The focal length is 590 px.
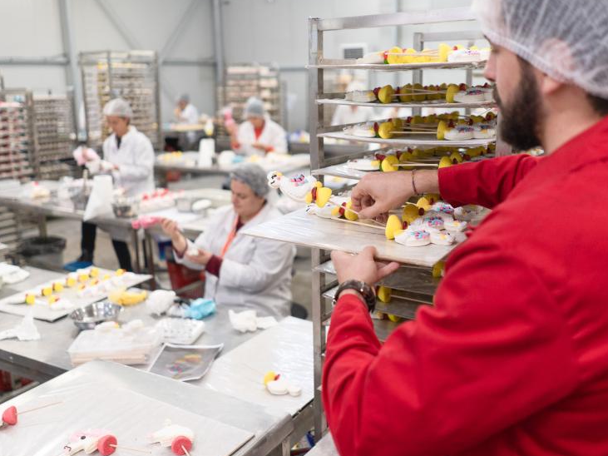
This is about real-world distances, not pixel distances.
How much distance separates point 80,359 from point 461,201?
160 cm

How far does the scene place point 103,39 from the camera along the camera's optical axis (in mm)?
10892

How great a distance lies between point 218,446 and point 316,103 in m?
1.06

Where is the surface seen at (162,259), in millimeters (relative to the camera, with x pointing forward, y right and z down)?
(5899, -1418, 312)

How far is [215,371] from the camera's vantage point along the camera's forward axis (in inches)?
91.9

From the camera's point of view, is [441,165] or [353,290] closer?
[353,290]

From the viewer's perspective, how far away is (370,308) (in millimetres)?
1239

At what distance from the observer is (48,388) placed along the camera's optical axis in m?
1.76

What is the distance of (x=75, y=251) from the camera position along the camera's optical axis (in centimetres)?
706

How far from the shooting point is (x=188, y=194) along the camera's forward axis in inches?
212

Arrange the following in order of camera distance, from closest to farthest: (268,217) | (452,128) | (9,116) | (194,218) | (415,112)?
(452,128) → (415,112) → (268,217) → (194,218) → (9,116)

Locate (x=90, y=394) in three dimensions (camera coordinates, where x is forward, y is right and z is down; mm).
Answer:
(1732, -627, 487)

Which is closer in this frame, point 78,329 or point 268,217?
point 78,329

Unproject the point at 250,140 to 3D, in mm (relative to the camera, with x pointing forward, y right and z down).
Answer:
(7827, -710, -1172)

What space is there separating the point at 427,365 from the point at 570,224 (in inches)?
11.2

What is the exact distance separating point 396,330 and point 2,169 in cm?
582

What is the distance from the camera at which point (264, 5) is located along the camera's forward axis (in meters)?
12.7

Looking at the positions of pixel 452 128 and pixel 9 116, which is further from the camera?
pixel 9 116

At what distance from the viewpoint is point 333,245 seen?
1476 mm

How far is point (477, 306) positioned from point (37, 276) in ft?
10.4

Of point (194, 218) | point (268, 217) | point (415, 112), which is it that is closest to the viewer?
point (415, 112)

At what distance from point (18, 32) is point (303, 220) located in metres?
9.45

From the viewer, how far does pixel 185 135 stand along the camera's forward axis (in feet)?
34.3
